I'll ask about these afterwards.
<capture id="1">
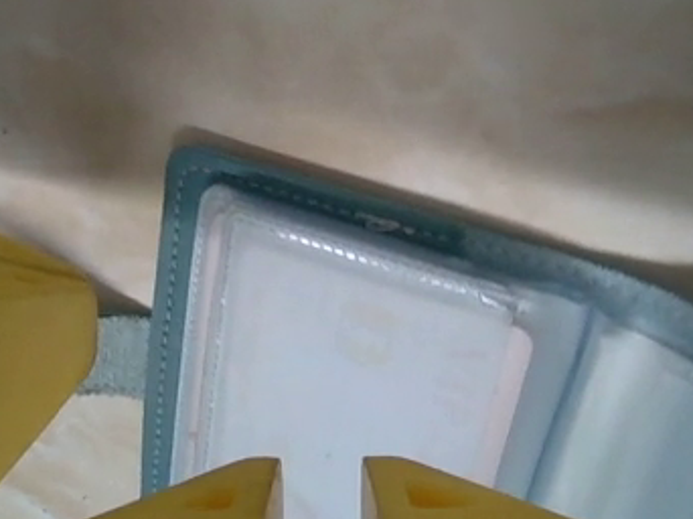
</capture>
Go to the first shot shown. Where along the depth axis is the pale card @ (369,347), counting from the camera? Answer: Close to 13.7 cm.
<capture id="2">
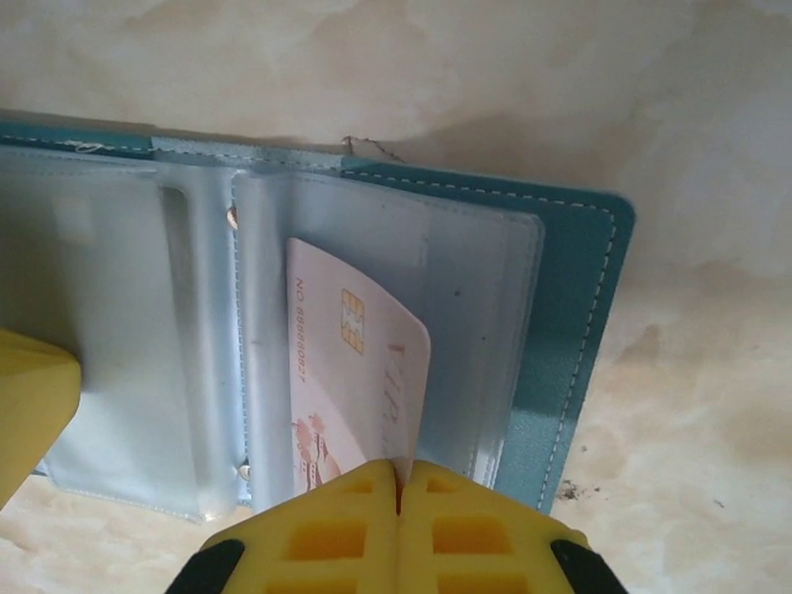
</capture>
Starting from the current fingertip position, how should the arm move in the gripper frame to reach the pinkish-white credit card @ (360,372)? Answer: Should be 0.8 cm left, 1.6 cm up and 1.5 cm forward.
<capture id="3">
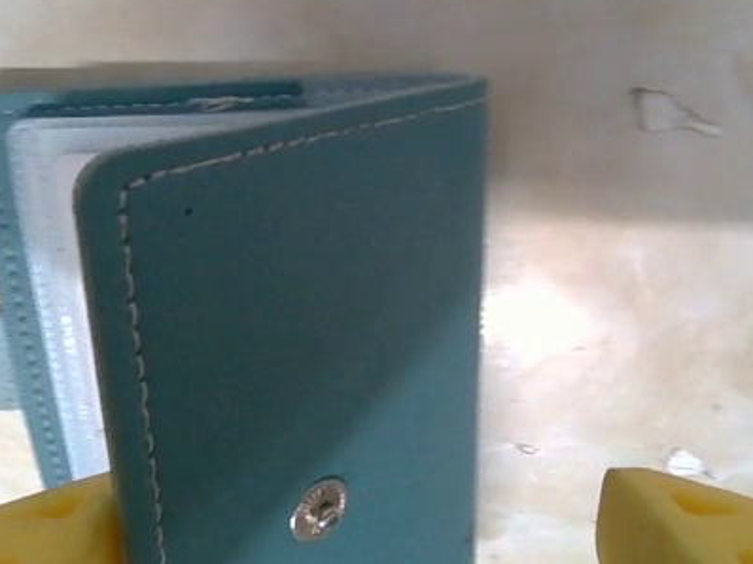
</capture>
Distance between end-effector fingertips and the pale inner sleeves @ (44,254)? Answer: 7.0 cm from the fingertips.
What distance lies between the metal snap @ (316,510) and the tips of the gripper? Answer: approx 1.3 cm
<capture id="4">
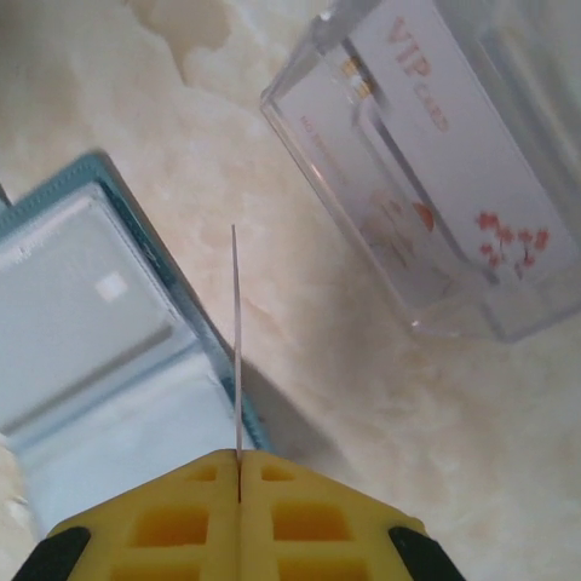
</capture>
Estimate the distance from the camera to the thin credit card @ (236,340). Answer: About 18.8 cm.
